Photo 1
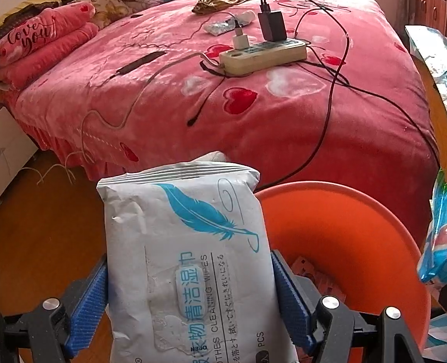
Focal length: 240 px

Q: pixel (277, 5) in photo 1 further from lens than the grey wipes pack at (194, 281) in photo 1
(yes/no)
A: Yes
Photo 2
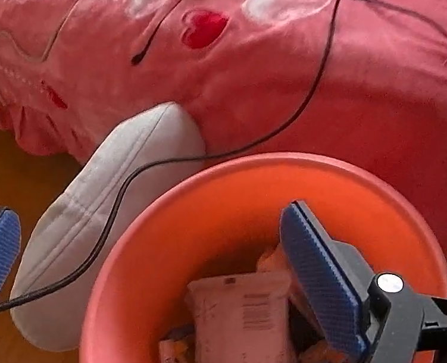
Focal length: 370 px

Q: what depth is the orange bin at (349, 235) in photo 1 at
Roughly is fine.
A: 21 centimetres
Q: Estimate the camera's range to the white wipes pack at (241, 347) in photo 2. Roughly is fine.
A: 27 centimetres
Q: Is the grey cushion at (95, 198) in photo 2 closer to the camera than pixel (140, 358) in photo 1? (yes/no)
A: No
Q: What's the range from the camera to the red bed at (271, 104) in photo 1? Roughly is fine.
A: 30 centimetres
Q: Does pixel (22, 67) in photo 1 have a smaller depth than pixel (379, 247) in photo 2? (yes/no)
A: No
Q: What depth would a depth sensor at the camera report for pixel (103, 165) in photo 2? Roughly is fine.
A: 28 centimetres
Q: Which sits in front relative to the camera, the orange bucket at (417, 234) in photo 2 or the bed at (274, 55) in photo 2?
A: The orange bucket
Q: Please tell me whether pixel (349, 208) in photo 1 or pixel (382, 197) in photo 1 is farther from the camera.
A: Pixel (382, 197) in photo 1
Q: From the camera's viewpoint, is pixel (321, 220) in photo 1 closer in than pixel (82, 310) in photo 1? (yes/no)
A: No
